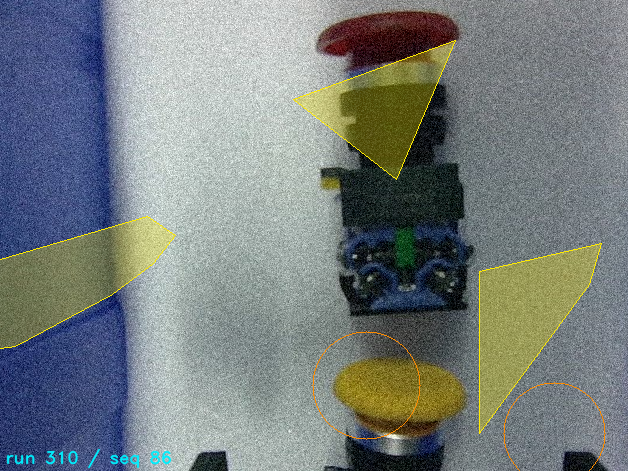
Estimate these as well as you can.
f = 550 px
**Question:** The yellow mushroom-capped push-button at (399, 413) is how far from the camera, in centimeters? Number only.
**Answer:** 15.1

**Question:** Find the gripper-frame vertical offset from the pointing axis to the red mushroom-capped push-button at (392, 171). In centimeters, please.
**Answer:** up by 8.4

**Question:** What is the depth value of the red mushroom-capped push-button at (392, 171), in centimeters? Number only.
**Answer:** 14.6

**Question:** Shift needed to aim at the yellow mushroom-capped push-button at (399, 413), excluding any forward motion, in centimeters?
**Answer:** left by 0.1, up by 1.8

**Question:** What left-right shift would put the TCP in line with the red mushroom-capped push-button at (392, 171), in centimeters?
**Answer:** left by 0.3

